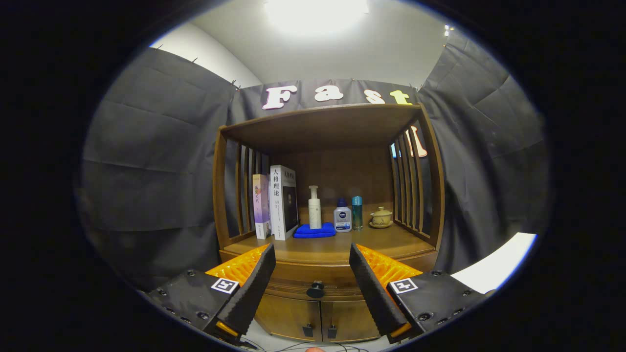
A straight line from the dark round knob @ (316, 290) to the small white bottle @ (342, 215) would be 0.30 m long.
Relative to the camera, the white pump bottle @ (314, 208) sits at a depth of 0.55 m.
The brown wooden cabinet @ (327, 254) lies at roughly 0.34 m from the camera.
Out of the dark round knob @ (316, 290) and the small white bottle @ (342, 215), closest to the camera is the dark round knob.
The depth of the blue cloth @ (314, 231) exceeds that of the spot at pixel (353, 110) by 0.14 m.
